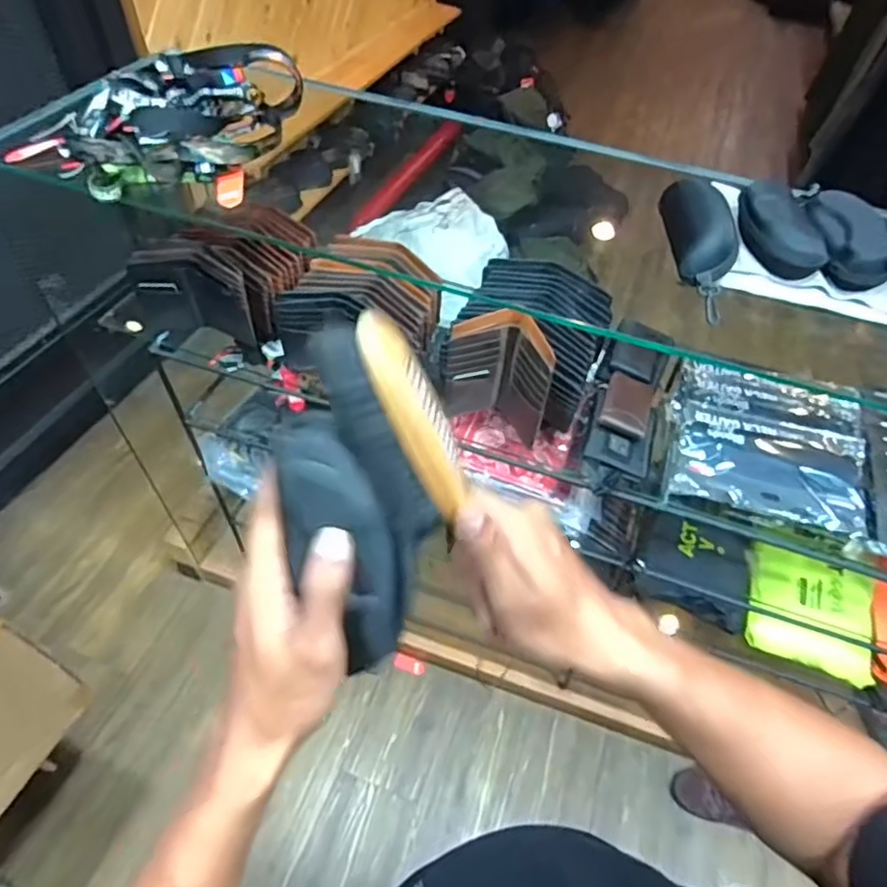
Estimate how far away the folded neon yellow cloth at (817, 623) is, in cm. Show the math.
Endpoints: (755, 543), (872, 685)
Real size ≈ 31.8 cm
Size in pixels = sqrt((872 - 755)^2 + (685 - 543)^2) = 184 px
Focal length ≈ 610 px
Distance = focal length * real size / size in pixels = 610 * 31.8 / 184 = 105.4 cm
